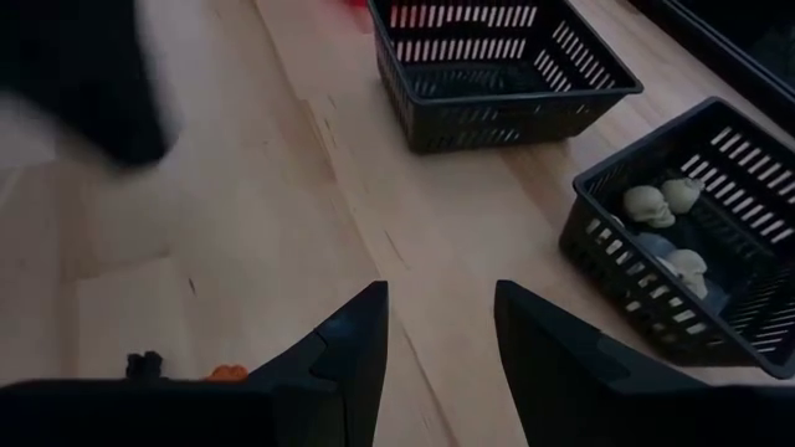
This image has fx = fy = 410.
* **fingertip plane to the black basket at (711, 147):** 6.7 inches.
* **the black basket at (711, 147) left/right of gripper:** Right.
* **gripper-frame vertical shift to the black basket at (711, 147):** 0.4 inches up.
